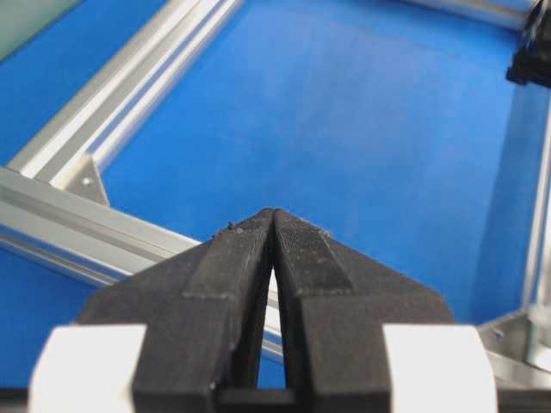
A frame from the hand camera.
[request] Depth-wise, which is further back, pixel x=240, y=268 or pixel x=55, y=303? Tell me briefly.
[reply] That's pixel x=55, y=303.
[request] What's the camera's distance to pixel x=33, y=342, in centimetres? Tell me briefly.
[reply] Close to 24.8 cm.
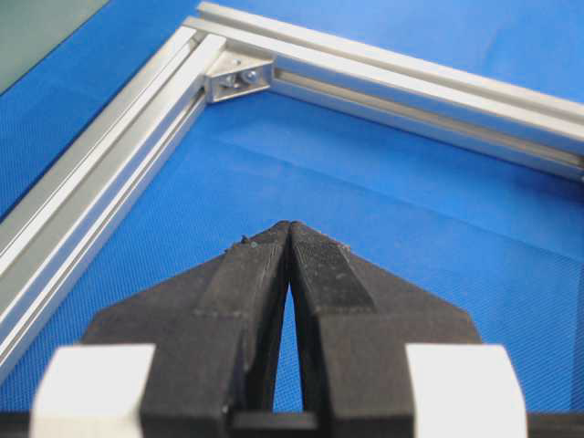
[request] Depth-wise, which is further back, pixel x=314, y=178 or pixel x=357, y=266? Tell me briefly.
[reply] That's pixel x=314, y=178.
[request] What's the camera's distance to pixel x=474, y=94, in centimetres? Tell me briefly.
[reply] Close to 29.8 cm.
